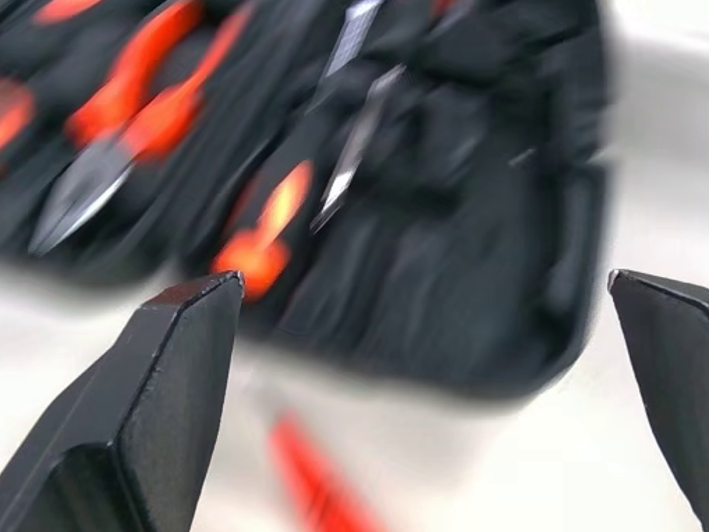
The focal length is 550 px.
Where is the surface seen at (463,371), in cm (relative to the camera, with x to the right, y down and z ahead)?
(3.4, 3.3, 17.0)

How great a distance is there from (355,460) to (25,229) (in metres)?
0.133

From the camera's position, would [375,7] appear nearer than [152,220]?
No

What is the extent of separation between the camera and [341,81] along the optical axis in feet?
0.776

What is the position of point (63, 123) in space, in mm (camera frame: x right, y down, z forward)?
(-111, -55, 214)

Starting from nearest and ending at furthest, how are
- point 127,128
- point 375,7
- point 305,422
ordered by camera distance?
point 305,422
point 127,128
point 375,7

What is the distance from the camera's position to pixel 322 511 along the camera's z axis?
0.155 metres

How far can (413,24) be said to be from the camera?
0.841 ft

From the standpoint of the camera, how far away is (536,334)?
17.4 centimetres

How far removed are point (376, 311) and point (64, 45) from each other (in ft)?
0.600

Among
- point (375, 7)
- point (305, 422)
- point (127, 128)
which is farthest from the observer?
point (375, 7)

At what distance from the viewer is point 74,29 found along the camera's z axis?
0.245 metres

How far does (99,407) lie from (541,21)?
10.42 inches

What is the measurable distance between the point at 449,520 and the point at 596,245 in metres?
0.105

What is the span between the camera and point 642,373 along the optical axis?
0.292ft

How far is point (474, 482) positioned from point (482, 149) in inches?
4.91

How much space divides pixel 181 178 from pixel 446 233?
0.096 metres

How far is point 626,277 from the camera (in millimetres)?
97

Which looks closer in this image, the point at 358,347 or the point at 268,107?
the point at 358,347

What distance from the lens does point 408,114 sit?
0.749 ft

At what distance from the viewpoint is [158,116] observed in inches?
8.50

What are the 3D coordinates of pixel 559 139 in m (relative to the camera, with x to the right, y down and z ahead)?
(0.083, -0.051, 0.219)
